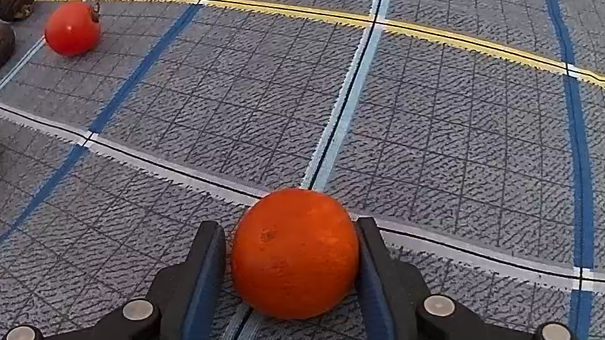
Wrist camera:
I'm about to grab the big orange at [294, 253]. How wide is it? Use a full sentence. The span of the big orange at [294, 253] from edge to edge is 33mm.
